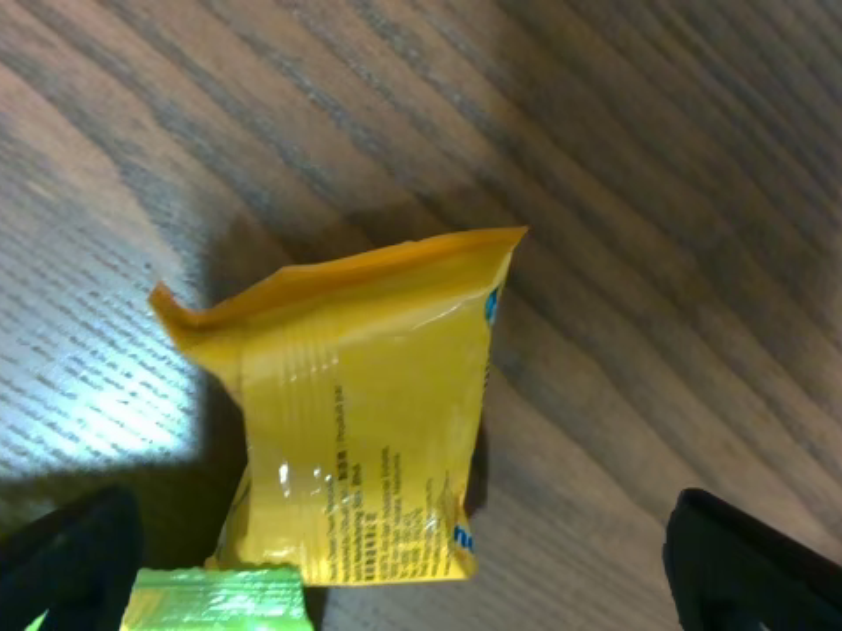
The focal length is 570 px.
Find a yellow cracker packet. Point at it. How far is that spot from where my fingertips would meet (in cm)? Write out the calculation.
Where the fingertips would meet: pixel (393, 517), depth ≈ 9.5 cm
Yellow cracker packet: pixel (342, 349), depth ≈ 8.8 cm
Ahead = object depth - fingertip depth = 8.8 - 9.5 = -0.7 cm
Right of the fingertips ≈ -0.8 cm
Down from the fingertips ≈ -2.9 cm
Total distance = √(ahead² + right² + down²) = √((-0.7)² + (-0.8)² + (-2.9)²) = 3.1 cm
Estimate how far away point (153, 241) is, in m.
0.117
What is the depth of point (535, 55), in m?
0.119
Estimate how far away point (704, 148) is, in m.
0.126
